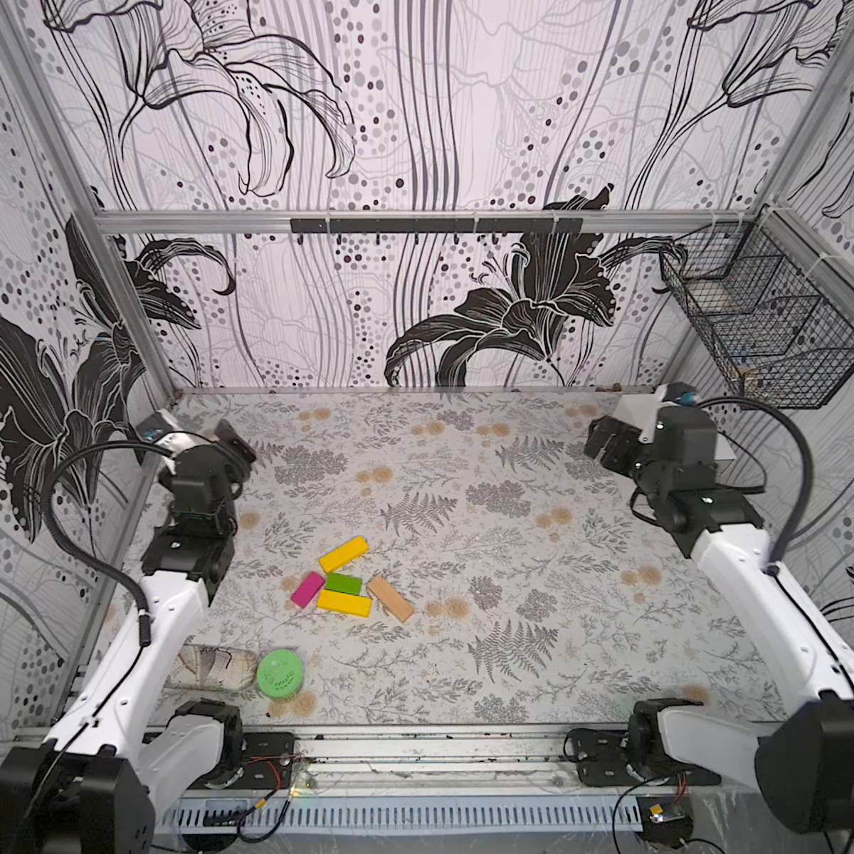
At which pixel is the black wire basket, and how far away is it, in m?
(773, 315), 0.908 m
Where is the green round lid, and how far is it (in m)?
(280, 673), 0.791 m
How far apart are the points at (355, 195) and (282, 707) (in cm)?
86.1
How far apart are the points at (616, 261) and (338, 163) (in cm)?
56.9
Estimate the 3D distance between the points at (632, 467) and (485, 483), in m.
0.396
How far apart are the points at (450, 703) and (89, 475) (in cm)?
75.2
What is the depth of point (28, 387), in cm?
79.5
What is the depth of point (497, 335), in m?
1.163
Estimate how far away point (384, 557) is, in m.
0.966
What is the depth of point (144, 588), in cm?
52.7
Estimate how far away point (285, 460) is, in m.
1.109
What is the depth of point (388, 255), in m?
1.016
